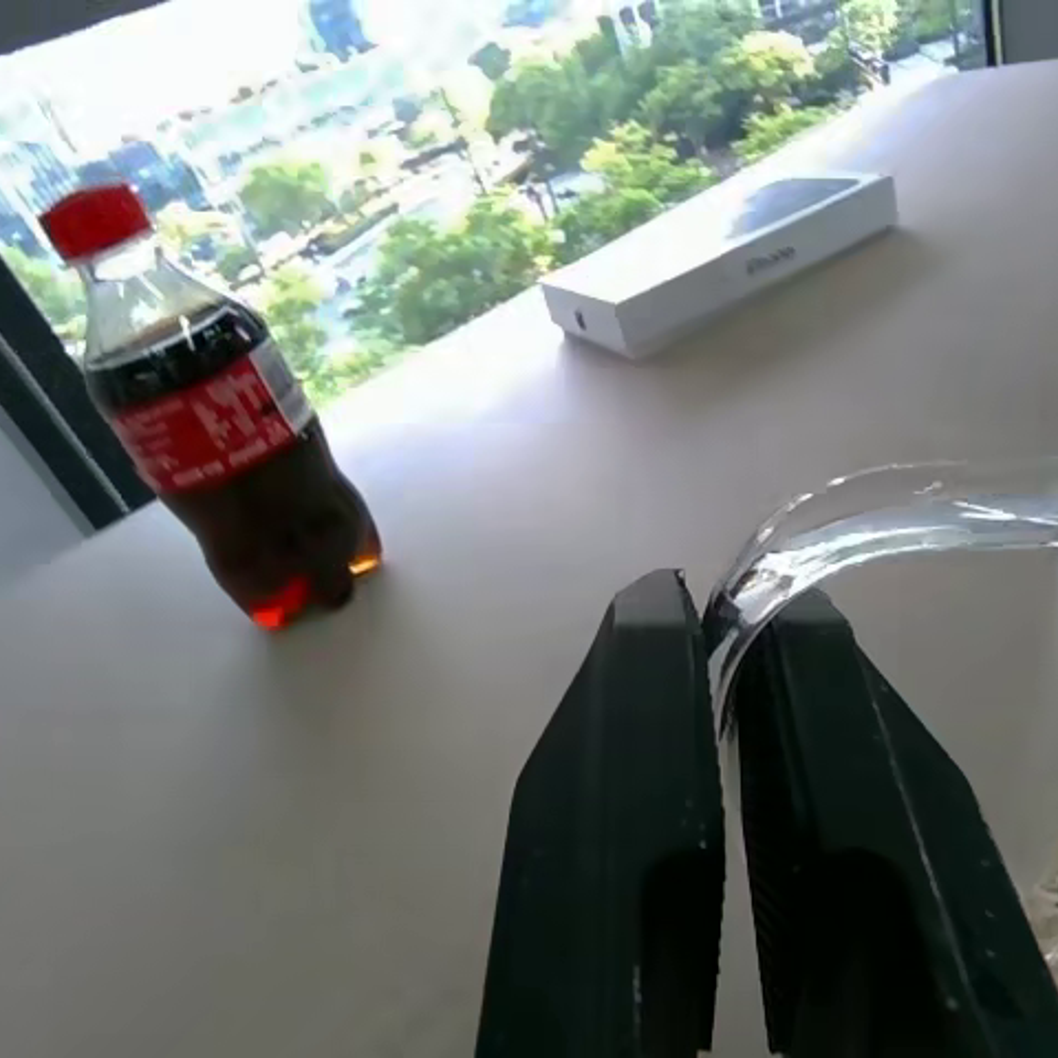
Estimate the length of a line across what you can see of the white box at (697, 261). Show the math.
Physical size ≈ 18.5 cm
Edge pixels: (564, 330), (870, 172)
Apparent size = √((870 - 564)² + (330 - 172)²) = 344 px
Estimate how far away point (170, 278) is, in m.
0.265
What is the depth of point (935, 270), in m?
0.402
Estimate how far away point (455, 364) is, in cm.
49.4
